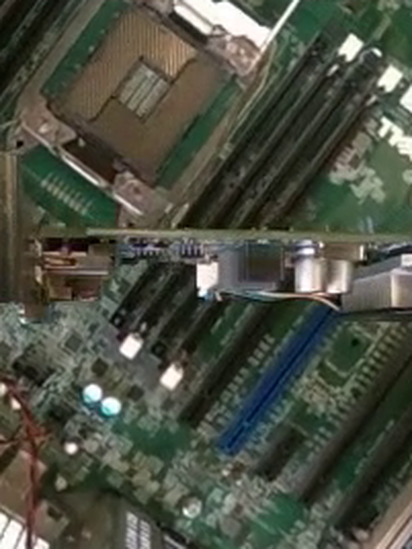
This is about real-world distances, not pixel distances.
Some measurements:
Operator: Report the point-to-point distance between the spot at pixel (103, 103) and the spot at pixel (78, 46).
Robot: 25mm
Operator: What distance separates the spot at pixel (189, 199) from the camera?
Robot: 336mm
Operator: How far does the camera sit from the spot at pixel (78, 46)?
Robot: 333mm
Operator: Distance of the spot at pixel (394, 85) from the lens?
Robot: 329mm
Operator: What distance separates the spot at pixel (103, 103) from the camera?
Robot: 333mm
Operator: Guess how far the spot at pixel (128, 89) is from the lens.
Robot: 335mm
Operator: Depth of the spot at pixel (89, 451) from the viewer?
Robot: 339mm
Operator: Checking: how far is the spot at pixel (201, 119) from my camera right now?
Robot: 336mm
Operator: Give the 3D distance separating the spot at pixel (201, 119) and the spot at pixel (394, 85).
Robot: 79mm
